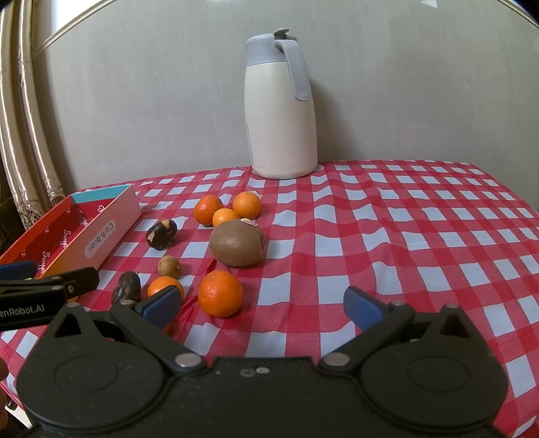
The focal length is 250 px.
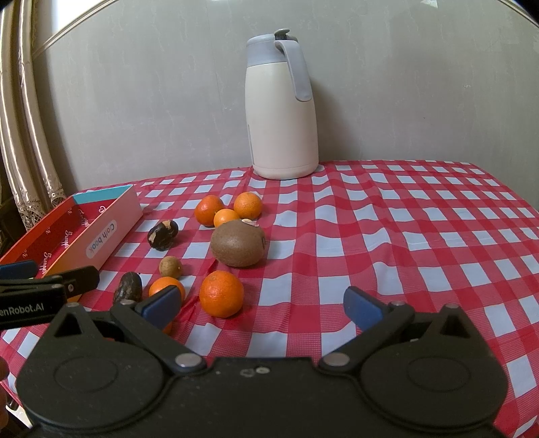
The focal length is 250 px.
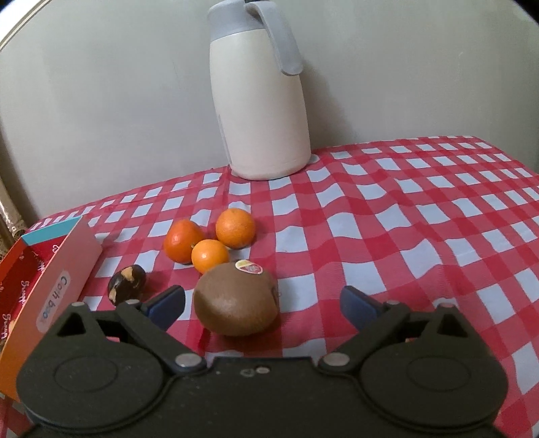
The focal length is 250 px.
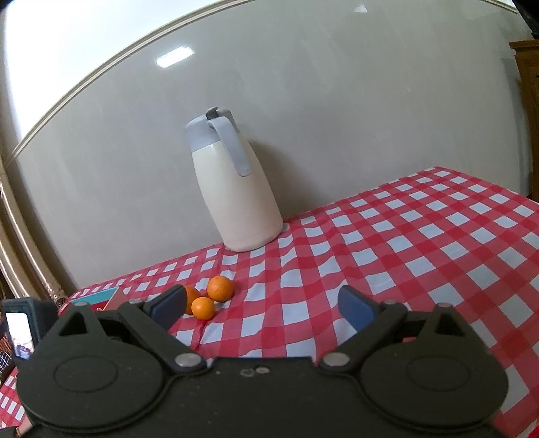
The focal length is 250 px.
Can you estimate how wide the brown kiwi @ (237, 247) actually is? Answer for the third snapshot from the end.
About 5.8 centimeters
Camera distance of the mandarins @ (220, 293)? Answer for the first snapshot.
About 19.1 centimeters
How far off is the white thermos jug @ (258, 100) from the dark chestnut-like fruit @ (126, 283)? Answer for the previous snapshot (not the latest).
About 25.6 centimeters
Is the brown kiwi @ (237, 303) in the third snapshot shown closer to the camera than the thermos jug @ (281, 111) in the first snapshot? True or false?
True
